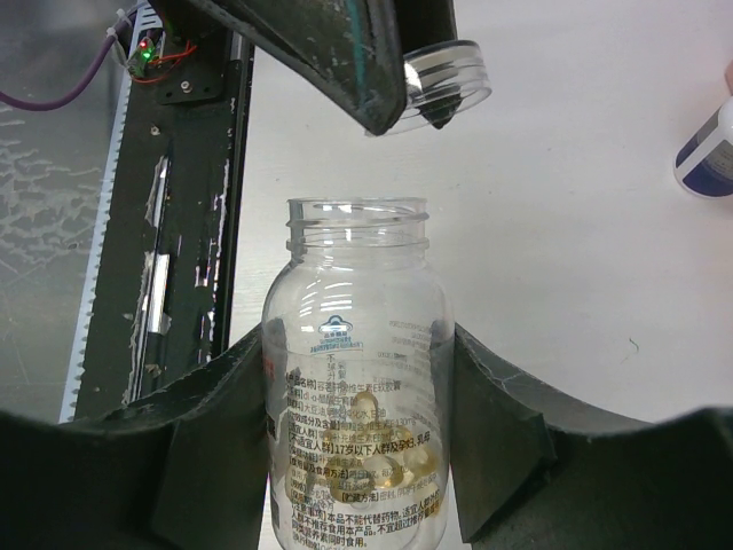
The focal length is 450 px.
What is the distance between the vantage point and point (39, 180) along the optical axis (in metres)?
0.437

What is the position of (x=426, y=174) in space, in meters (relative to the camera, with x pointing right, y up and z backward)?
(0.051, 0.086, -0.378)

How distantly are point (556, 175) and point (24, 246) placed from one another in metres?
0.480

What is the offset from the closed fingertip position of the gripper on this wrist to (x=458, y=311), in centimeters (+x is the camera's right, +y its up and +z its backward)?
(7.2, -0.9, -19.1)

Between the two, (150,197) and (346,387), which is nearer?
(346,387)

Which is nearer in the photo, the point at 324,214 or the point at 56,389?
the point at 324,214

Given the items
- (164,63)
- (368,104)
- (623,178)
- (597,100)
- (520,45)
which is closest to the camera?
(368,104)

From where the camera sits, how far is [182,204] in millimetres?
403

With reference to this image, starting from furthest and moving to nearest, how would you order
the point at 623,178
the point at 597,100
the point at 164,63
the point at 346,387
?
the point at 164,63
the point at 597,100
the point at 623,178
the point at 346,387

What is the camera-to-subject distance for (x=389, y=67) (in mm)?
114

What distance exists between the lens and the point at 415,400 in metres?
0.101

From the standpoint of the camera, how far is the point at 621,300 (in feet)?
1.064

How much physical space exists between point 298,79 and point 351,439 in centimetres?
40.6

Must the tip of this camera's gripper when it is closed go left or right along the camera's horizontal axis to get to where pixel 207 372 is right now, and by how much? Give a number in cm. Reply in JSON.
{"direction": "left", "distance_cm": 3.2}

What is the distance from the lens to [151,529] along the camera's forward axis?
0.202 ft

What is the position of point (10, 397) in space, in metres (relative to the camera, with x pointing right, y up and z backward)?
(-0.298, -0.101, -0.371)

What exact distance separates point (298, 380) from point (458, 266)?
10.53 inches

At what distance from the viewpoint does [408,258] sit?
10.4cm

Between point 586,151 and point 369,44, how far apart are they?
1.019 ft

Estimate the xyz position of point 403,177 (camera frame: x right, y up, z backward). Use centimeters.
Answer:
(3.2, 8.5, -38.1)

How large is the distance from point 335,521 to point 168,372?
0.300 meters

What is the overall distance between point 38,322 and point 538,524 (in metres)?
0.448

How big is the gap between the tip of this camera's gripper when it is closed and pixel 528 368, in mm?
214

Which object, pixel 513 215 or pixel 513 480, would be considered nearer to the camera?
pixel 513 480

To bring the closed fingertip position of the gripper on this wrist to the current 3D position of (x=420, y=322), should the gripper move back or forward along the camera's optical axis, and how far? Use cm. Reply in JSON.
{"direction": "back", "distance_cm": 4.7}

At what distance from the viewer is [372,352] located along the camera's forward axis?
0.097m

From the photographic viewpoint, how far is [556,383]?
31.5 cm
